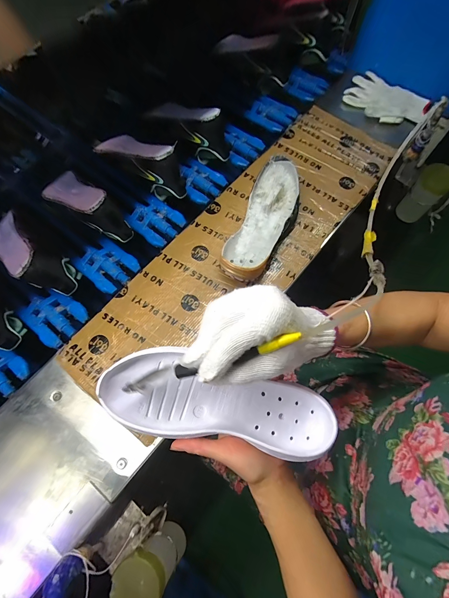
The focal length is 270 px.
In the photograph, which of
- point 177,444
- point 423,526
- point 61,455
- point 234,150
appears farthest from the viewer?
point 234,150

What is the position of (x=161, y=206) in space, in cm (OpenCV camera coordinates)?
(-13.7, -20.1, 61.9)

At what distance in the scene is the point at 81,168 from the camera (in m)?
0.651

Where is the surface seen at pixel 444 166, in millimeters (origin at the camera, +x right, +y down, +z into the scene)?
(502, -298, 627)

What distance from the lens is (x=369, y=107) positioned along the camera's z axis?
0.627m

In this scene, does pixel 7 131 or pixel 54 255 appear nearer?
pixel 54 255

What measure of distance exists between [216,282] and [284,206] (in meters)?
0.201

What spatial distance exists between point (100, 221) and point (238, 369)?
0.434 meters

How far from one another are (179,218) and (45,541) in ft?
1.912

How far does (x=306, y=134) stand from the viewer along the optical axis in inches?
24.78

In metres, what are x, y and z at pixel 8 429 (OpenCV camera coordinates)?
(-0.338, 0.207, 0.424)

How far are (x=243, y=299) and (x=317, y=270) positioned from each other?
3.347 ft

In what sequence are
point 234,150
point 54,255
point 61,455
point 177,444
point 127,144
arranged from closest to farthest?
point 177,444 < point 61,455 < point 54,255 < point 127,144 < point 234,150

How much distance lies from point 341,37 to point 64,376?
43.06 inches

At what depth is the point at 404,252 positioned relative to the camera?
5.135 feet

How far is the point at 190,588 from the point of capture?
0.779 m

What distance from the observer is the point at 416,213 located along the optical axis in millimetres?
698

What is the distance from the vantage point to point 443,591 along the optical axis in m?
0.141

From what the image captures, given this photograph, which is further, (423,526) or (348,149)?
(348,149)

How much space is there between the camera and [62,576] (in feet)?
1.035

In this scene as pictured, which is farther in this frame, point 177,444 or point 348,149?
point 348,149

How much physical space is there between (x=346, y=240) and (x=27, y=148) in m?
1.024

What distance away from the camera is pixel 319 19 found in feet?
2.377
